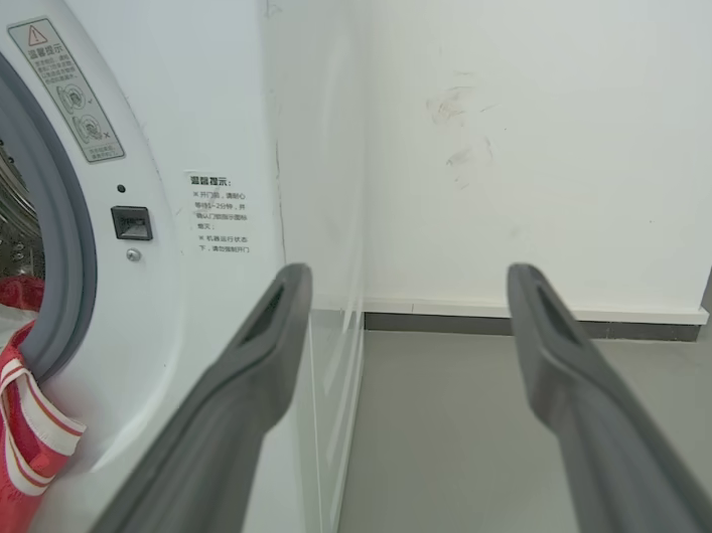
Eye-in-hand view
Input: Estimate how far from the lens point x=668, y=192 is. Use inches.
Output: 33.5 inches.
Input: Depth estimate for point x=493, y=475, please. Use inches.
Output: 28.2 inches.
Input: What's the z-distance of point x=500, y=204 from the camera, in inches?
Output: 35.9 inches.
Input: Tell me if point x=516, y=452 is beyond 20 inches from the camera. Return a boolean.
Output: True
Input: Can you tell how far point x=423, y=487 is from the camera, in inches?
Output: 28.0 inches.
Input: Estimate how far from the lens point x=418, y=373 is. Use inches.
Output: 36.7 inches.
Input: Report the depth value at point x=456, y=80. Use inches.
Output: 32.6 inches.
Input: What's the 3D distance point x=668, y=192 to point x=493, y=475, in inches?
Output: 23.2 inches.
